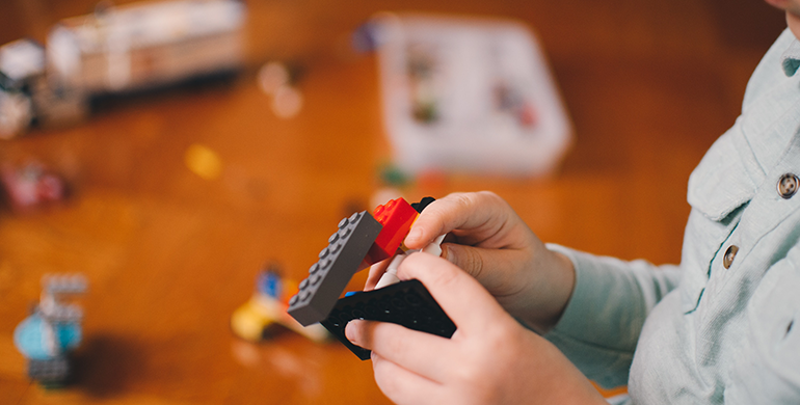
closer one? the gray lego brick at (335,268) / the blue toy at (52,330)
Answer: the gray lego brick
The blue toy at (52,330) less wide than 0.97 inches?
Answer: no
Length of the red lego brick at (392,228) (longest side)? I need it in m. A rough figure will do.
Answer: 0.03 meters
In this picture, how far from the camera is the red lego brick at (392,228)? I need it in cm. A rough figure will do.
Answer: 33 centimeters
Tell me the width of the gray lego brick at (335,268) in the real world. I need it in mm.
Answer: 16 millimeters
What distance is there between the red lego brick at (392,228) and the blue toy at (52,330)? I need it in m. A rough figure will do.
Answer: 0.32 meters
